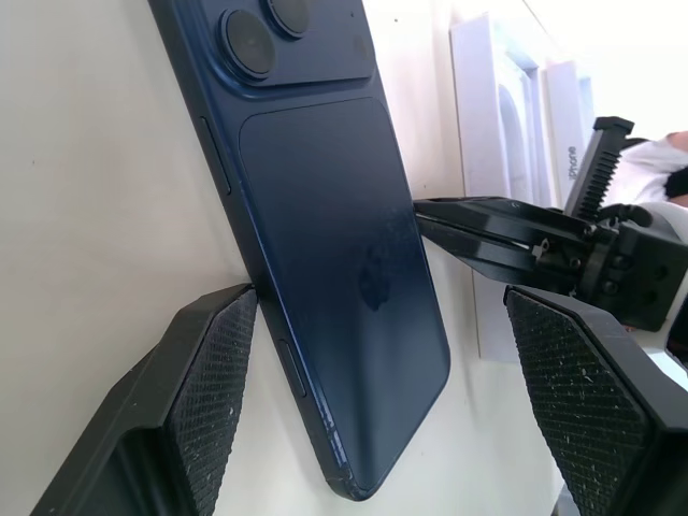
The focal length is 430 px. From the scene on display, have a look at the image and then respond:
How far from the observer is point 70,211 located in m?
0.076

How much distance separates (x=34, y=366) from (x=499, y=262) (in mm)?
142

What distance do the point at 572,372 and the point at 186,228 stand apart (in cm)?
8.0

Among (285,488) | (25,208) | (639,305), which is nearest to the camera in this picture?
(25,208)

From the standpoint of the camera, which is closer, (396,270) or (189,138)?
(189,138)

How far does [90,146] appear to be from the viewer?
7.8cm

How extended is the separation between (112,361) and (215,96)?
0.185 ft

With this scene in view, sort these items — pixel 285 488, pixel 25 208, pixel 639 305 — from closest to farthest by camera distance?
1. pixel 25 208
2. pixel 285 488
3. pixel 639 305

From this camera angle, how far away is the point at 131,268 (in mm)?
83

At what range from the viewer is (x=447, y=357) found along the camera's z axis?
6.74 inches

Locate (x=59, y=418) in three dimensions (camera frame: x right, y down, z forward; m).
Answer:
(-0.050, 0.028, 0.074)

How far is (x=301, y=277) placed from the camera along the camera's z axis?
103 millimetres

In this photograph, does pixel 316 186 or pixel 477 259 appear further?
pixel 477 259

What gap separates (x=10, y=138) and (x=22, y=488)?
0.058 metres

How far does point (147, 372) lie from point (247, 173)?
1.83 inches

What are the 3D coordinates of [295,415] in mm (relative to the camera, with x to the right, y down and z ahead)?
(-13, 41, 111)

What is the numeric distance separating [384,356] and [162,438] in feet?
0.265

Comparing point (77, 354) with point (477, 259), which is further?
point (477, 259)

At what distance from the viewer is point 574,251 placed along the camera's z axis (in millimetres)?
157

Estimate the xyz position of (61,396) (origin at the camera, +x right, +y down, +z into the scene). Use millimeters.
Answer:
(-50, 24, 74)

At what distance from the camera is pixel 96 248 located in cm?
7.9

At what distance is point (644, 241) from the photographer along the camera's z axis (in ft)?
0.483

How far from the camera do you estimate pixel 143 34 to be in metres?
0.085
